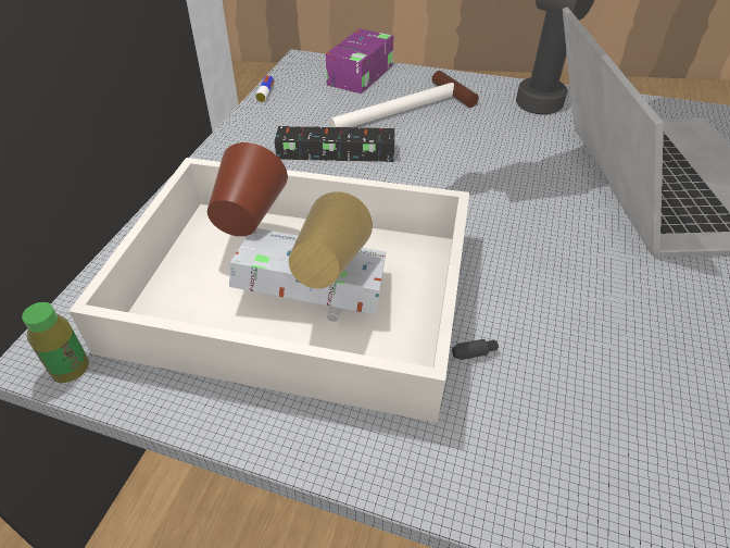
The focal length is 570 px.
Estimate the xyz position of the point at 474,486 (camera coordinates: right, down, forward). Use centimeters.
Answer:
(10.2, 20.1, 54.2)

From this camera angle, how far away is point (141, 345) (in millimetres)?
606

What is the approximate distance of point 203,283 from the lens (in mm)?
723

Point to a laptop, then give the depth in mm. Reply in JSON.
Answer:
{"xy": [694, 167], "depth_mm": 900}

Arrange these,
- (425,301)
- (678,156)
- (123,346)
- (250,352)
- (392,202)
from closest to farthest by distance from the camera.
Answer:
(250,352), (123,346), (425,301), (392,202), (678,156)

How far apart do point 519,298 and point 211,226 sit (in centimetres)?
43.3

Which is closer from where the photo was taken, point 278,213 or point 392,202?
point 392,202

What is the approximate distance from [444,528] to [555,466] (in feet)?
0.421

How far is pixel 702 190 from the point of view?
33.73 inches

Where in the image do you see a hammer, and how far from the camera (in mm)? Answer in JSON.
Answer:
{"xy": [410, 102], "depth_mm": 1029}

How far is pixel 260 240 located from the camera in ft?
2.281

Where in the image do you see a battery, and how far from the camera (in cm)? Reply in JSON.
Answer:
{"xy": [264, 88], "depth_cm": 106.5}

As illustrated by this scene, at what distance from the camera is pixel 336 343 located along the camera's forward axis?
0.657 meters

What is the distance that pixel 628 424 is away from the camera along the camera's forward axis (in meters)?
0.593

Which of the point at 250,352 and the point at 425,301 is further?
the point at 425,301

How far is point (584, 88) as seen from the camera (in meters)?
0.865

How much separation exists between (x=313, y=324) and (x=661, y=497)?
39.0cm

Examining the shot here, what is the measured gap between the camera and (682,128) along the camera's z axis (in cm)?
98.2

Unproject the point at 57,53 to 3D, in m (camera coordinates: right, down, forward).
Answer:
(-0.519, -0.370, 0.928)

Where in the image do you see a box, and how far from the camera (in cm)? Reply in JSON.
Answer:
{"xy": [359, 60], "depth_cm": 105.0}

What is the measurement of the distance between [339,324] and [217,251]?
213mm
